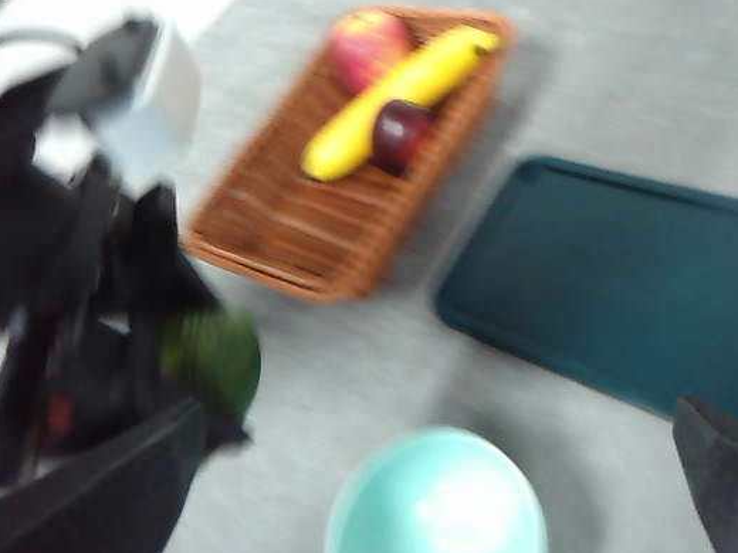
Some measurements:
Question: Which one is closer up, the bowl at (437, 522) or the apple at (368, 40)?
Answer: the bowl

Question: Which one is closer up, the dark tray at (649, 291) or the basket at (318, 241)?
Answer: the dark tray

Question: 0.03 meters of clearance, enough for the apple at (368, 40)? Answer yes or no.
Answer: no

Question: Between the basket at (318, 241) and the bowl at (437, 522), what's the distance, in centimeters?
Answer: approx. 25.8 centimeters

